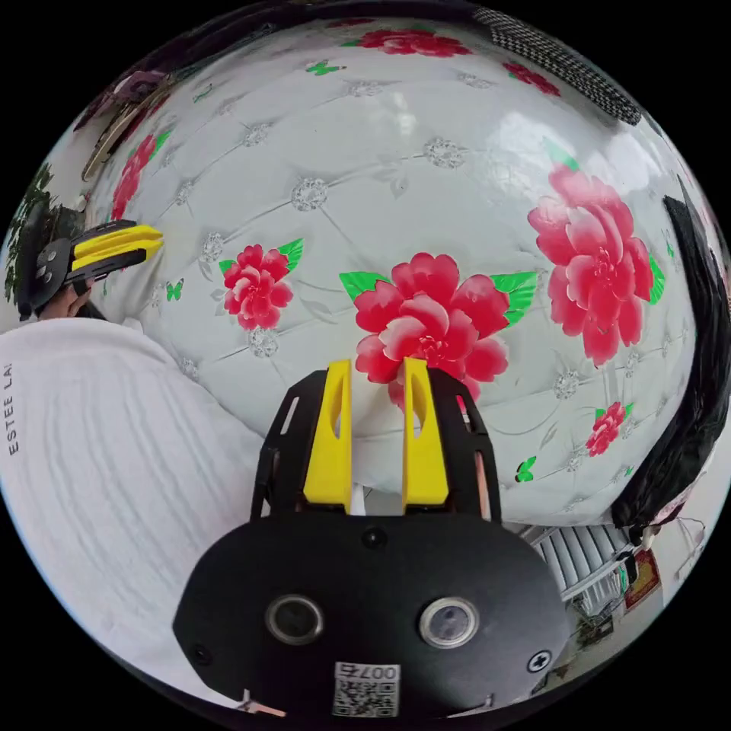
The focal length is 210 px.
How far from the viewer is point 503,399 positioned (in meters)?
0.154

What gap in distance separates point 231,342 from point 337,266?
4.55 inches

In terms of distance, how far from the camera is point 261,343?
168 millimetres

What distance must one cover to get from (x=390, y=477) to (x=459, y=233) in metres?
0.210

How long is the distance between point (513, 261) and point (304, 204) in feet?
0.548

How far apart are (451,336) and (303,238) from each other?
13.5 centimetres

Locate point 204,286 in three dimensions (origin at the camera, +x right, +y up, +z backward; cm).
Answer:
(-15.5, 8.3, -16.0)

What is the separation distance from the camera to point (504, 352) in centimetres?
14.4

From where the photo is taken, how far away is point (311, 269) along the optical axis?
0.490 feet

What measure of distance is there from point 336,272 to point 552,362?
0.188 meters

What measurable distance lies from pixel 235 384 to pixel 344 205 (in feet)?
0.595

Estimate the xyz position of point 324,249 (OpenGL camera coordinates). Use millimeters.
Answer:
(-33, 94, -144)

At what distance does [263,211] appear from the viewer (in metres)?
0.137

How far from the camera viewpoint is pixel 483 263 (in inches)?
5.11

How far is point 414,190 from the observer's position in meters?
0.122

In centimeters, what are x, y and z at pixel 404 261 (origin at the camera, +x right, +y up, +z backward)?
(2.6, 8.0, -13.9)

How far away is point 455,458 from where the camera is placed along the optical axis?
0.069 metres

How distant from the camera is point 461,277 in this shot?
0.443 feet
